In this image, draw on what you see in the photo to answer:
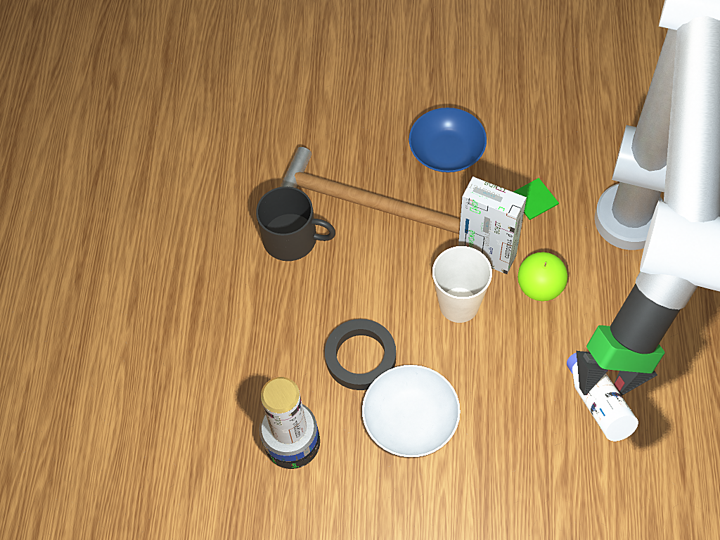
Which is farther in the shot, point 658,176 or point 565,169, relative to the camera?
point 565,169

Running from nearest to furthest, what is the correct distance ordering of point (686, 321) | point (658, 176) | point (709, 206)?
point (709, 206)
point (658, 176)
point (686, 321)

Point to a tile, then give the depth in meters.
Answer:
[536,198], 1.904 meters

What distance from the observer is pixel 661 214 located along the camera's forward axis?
131.1 cm

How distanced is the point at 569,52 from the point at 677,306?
0.826 meters

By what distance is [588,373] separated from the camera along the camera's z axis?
1.403m

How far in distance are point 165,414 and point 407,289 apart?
0.432m

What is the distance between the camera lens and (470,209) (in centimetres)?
172.3

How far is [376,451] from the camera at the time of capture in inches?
67.45

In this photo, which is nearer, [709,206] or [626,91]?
[709,206]

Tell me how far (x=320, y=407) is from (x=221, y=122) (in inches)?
22.39

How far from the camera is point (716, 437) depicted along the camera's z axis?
5.587 feet

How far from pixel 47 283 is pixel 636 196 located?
0.959 meters

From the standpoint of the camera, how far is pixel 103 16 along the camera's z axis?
2130 millimetres

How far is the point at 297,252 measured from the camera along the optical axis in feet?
6.068

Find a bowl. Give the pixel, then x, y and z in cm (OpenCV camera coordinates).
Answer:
(447,140), at (15.2, -22.5, 196.6)

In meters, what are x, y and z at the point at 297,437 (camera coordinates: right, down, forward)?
(-0.090, 0.242, 1.636)

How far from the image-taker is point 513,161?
194.5 cm

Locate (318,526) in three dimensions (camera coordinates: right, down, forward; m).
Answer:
(-0.060, 0.376, 1.663)
